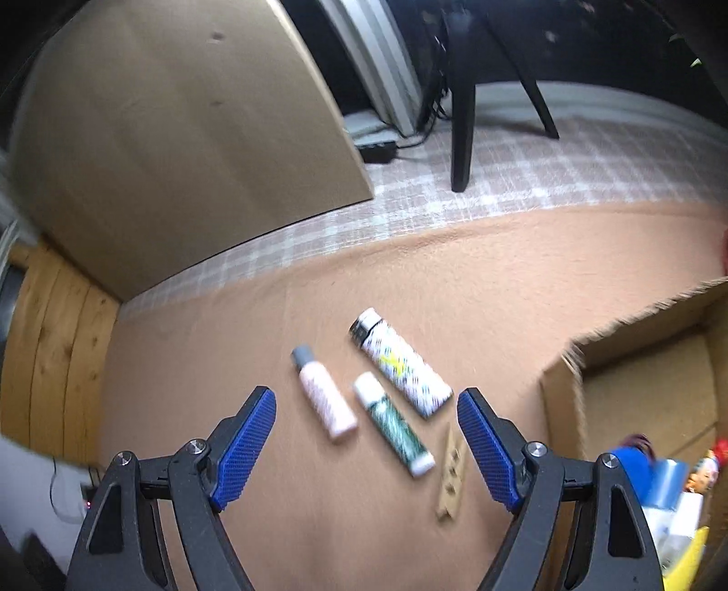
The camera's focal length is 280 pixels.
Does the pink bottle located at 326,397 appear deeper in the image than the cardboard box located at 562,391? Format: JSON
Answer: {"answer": true}
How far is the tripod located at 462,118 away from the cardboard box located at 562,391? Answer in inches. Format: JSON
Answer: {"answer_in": 7.8}
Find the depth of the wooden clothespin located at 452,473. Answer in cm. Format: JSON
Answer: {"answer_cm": 13.5}
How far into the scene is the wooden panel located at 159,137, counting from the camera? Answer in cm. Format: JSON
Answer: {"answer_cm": 17.1}
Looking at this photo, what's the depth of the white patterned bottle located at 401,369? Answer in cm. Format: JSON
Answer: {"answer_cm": 16.9}
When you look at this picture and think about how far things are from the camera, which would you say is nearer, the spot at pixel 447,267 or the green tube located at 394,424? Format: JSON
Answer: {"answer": "green tube located at 394,424"}
